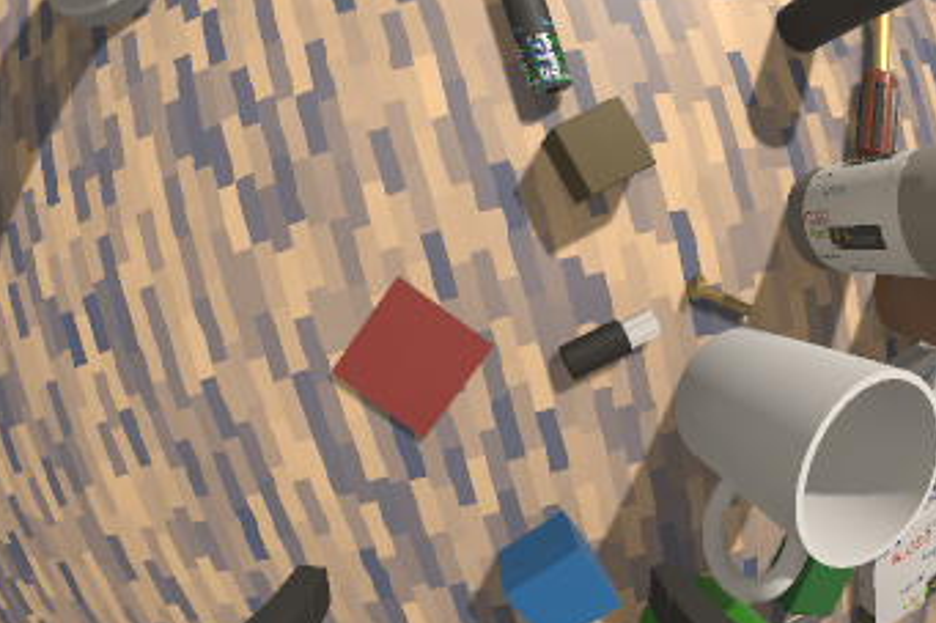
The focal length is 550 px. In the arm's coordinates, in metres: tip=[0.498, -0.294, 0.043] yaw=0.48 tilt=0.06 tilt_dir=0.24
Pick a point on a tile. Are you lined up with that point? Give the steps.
Tile: at (413, 358)
Spot straight below the gripper: (474, 435)
Error right in the picture ≈ -0.026 m
Error up in the picture ≈ 0.037 m
Picture right, in the arm's axes = (cos(yaw), sin(yaw)) = (cos(0.48), sin(0.48)) = (0.887, 0.462)
Picture up, in the arm's axes = (-sin(yaw), cos(yaw)) = (-0.462, 0.887)
Move = error right * picture right + error up * picture up = -0.026 * (0.887, 0.462) + 0.037 * (-0.462, 0.887) = (-0.040, 0.021) m
New position = tip + move = (0.498, -0.294) + (-0.040, 0.021) = (0.458, -0.273) m
Distance to move = sqrt((-0.040)^2 + 0.021^2) = 0.045 m
Lined up (within 0.02 m)? 0.045 >= 0.02, so no
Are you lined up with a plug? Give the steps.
Plug: at (607, 344)
Spot straight below the gripper: (474, 435)
Error right in the picture ≈ 0.056 m
Error up in the picture ≈ 0.042 m
Picture right, in the arm's axes = (cos(yaw), sin(yaw)) = (cos(0.48), sin(0.48)) = (0.887, 0.462)
Picture up, in the arm's axes = (-sin(yaw), cos(yaw)) = (-0.462, 0.887)
Move = error right * picture right + error up * picture up = 0.056 * (0.887, 0.462) + 0.042 * (-0.462, 0.887) = (0.030, 0.063) m
New position = tip + move = (0.498, -0.294) + (0.030, 0.063) = (0.528, -0.231) m
Distance to move = sqrt(0.030^2 + 0.063^2) = 0.070 m
Lined up (within 0.02 m)? 0.070 >= 0.02, so no
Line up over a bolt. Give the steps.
Bolt: at (715, 295)
Spot straight below the gripper: (474, 435)
Error right in the picture ≈ 0.107 m
Error up in the picture ≈ 0.064 m
Picture right, in the arm's axes = (cos(yaw), sin(yaw)) = (cos(0.48), sin(0.48)) = (0.887, 0.462)
Picture up, in the arm's axes = (-sin(yaw), cos(yaw)) = (-0.462, 0.887)
Move = error right * picture right + error up * picture up = 0.107 * (0.887, 0.462) + 0.064 * (-0.462, 0.887) = (0.065, 0.106) m
New position = tip + move = (0.498, -0.294) + (0.065, 0.106) = (0.563, -0.188) m
Distance to move = sqrt(0.065^2 + 0.106^2) = 0.124 m
Already lined up (within 0.02 m)? 0.124 >= 0.02, so no
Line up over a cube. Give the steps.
Cube: at (597, 149)
Spot straight below the gripper: (474, 435)
Error right in the picture ≈ 0.047 m
Error up in the picture ≈ 0.120 m
Picture right, in the arm's axes = (cos(yaw), sin(yaw)) = (cos(0.48), sin(0.48)) = (0.887, 0.462)
Picture up, in the arm's axes = (-sin(yaw), cos(yaw)) = (-0.462, 0.887)
Move = error right * picture right + error up * picture up = 0.047 * (0.887, 0.462) + 0.120 * (-0.462, 0.887) = (-0.014, 0.128) m
New position = tip + move = (0.498, -0.294) + (-0.014, 0.128) = (0.484, -0.166) m
Distance to move = sqrt((-0.014)^2 + 0.128^2) = 0.129 m
Already lined up (within 0.02 m)? 0.129 >= 0.02, so no
